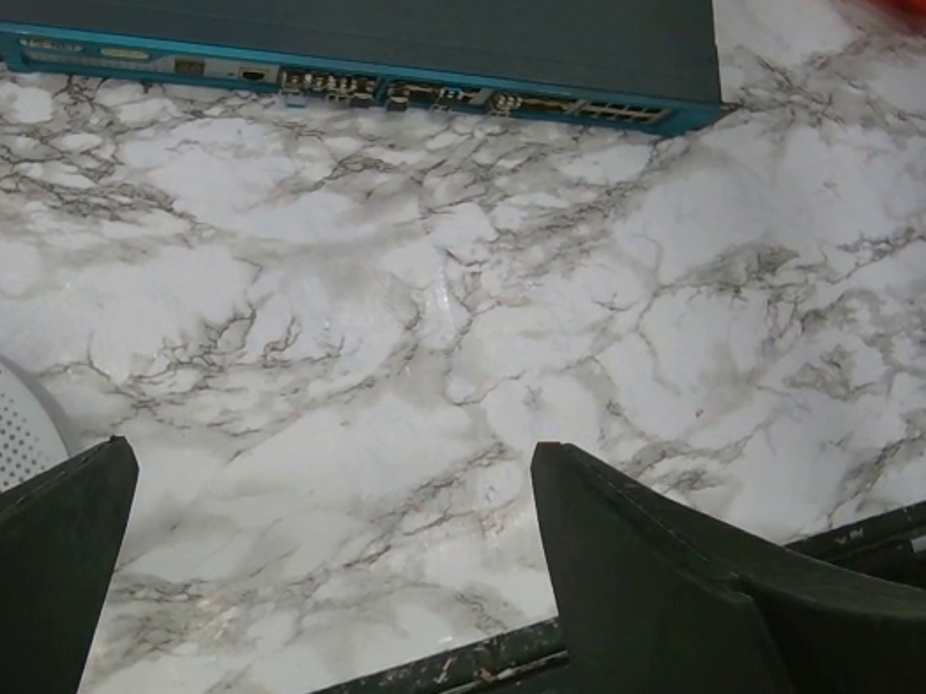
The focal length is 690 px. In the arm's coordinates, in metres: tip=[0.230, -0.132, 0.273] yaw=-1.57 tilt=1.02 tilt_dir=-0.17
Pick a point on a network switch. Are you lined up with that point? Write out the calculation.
Network switch: pixel (329, 15)
Going straight down, the gripper lands at: (232, 458)
Offset right in the picture ≈ 0.043 m
Offset up in the picture ≈ 0.249 m
Picture right, in the arm's axes = (cos(yaw), sin(yaw)) = (cos(-1.57), sin(-1.57)) = (0.001, -1.000)
Picture up, in the arm's axes = (-sin(yaw), cos(yaw)) = (1.000, 0.001)
Move = offset right · picture right + offset up · picture up = 0.043 · (0.001, -1.000) + 0.249 · (1.000, 0.001) = (0.249, -0.043) m
Target = tip + move = (0.230, -0.132) + (0.249, -0.043) = (0.479, -0.175) m
Distance to move = √(0.249² + (-0.043)²) = 0.253 m
Lined up (within 0.02 m)? 0.253 ≥ 0.02, so no
